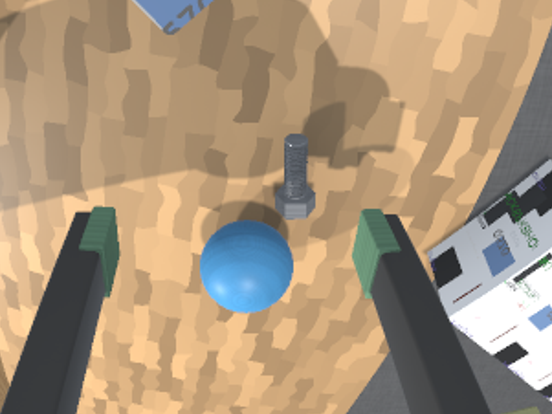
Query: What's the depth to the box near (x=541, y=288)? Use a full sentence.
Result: From where the picture was taken, the box near (x=541, y=288) is about 211 mm away.
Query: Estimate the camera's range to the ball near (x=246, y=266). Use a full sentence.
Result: The ball near (x=246, y=266) is at a depth of 212 mm.
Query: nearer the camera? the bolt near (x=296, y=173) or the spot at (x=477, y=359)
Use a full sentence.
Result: Of the bolt near (x=296, y=173) and the spot at (x=477, y=359), the camera is closer to the bolt near (x=296, y=173).
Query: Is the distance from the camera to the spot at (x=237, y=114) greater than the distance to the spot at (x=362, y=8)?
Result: Yes
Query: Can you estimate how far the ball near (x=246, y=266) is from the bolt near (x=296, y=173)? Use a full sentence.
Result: The 3D distance between the bolt near (x=296, y=173) and the ball near (x=246, y=266) comes to 44 mm.
